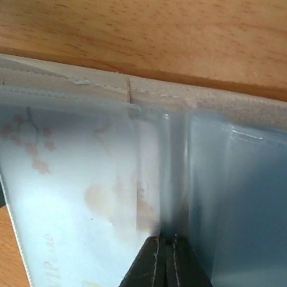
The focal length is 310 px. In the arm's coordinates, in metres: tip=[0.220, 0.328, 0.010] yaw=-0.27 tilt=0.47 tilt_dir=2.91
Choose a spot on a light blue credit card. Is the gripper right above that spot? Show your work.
Light blue credit card: pixel (61, 185)
Spot straight below the gripper: (170, 245)
Error right in the image: about -0.034 m
Error up in the image: about 0.018 m
Image right, in the arm's axes = (cos(yaw), sin(yaw)) = (cos(-0.27), sin(-0.27)) = (0.964, -0.267)
Image up, in the arm's axes = (-sin(yaw), cos(yaw)) = (0.267, 0.964)
Move = error right * image right + error up * image up = -0.034 * (0.964, -0.267) + 0.018 * (0.267, 0.964) = (-0.028, 0.026) m
Target = tip + move = (0.220, 0.328) + (-0.028, 0.026) = (0.192, 0.354) m
Distance to move = sqrt((-0.028)^2 + 0.026^2) = 0.038 m
Lined up (within 0.02 m)? 0.038 >= 0.02, so no
